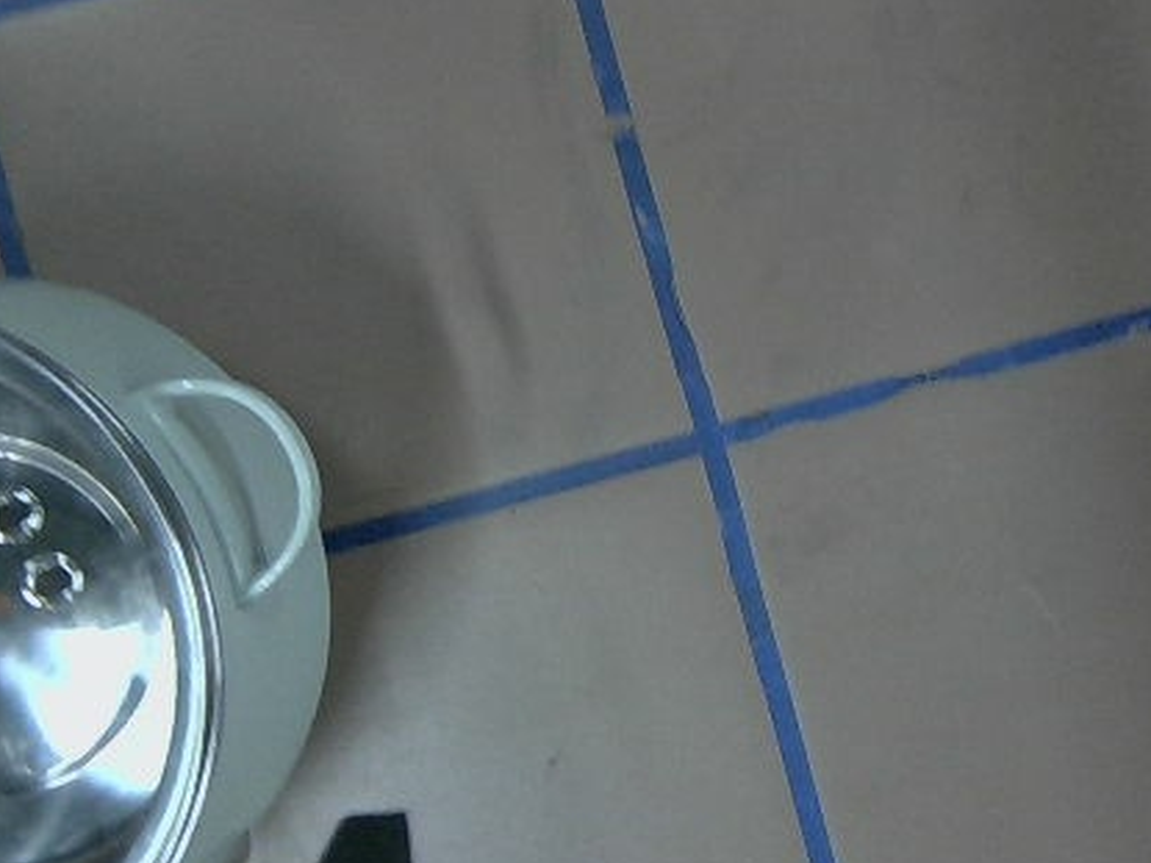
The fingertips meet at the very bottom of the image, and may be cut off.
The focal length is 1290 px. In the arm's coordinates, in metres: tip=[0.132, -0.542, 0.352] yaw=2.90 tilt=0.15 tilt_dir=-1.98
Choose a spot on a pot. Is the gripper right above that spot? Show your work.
Pot: pixel (67, 592)
Going straight down, the gripper lands at: (711, 552)
Gap right in the picture ≈ -0.235 m
Gap up in the picture ≈ -0.005 m
Picture right, in the arm's axes = (cos(yaw), sin(yaw)) = (cos(2.90), sin(2.90)) = (-0.971, 0.239)
Picture up, in the arm's axes = (-sin(yaw), cos(yaw)) = (-0.239, -0.971)
Move = gap right * picture right + gap up * picture up = -0.235 * (-0.971, 0.239) + (-0.005) * (-0.239, -0.971) = (0.229, -0.051) m
Target = tip + move = (0.132, -0.542) + (0.229, -0.051) = (0.361, -0.593) m
Length of the move = sqrt(0.229^2 + (-0.051)^2) = 0.235 m
Lined up (within 0.02 m)? 0.235 >= 0.02, so no
